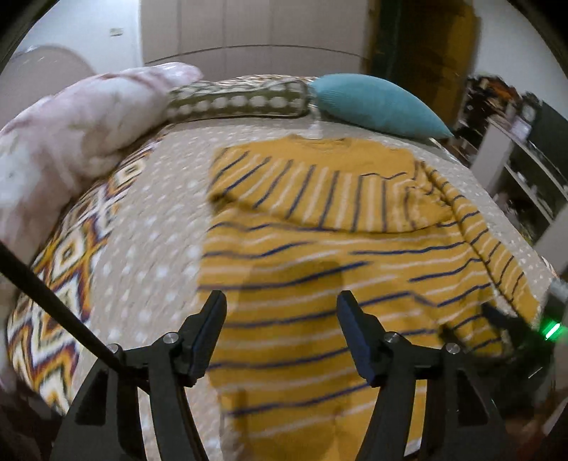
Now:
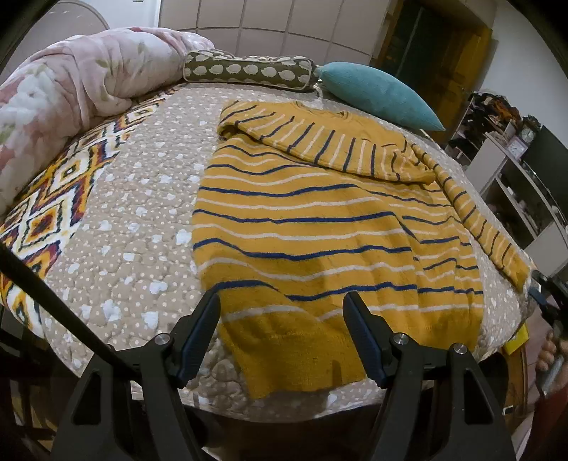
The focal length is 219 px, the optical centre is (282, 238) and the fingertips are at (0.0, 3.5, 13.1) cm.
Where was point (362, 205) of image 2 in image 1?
[377, 286]
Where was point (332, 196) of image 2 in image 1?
[342, 277]
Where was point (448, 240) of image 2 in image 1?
[467, 293]
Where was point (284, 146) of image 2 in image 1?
[282, 212]
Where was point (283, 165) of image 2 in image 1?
[283, 245]
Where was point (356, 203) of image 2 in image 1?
[370, 285]
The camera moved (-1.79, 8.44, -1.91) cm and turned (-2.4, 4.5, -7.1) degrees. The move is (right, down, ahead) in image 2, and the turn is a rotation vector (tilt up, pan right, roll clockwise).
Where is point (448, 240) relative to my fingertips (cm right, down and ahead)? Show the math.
Match in image 1: (467, 293)
Lens distortion: too large to triangulate
Depth by eye ≈ 23.5 cm
Right of the camera ≈ 22.6 cm
Down from the camera ≈ 0.3 cm
From the fingertips = (right, down, depth) − fingertips = (22.6, 0.3, 23.5) − (0.0, 3.5, 13.1) = (22.6, -3.2, 10.4) cm
Would closing now pinch that exact spot? no
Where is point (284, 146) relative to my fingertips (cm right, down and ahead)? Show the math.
Match in image 1: (282, 212)
Lens distortion: too large to triangulate
Depth by eye ≈ 29.4 cm
Right of the camera ≈ 0.3 cm
Down from the camera ≈ -13.0 cm
From the fingertips = (right, down, depth) − fingertips = (0.3, -13.0, 29.4) − (0.0, 3.5, 13.1) = (0.3, -16.5, 16.3) cm
Would closing now pinch that exact spot? no
